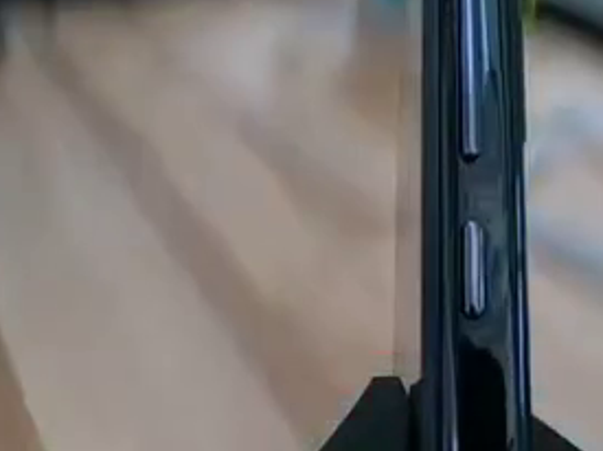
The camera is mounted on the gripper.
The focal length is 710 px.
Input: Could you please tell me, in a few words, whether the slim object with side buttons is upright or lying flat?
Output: It is upright.
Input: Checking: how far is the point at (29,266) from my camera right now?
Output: About 293 mm
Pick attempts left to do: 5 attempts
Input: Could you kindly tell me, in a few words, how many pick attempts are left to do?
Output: 5 attempts
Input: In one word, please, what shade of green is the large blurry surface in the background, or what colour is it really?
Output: Beige
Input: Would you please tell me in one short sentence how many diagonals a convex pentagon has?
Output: A convex pentagon has five diagonals.
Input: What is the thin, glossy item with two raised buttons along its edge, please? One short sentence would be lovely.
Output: It appears to be a smartphone seen from its side.
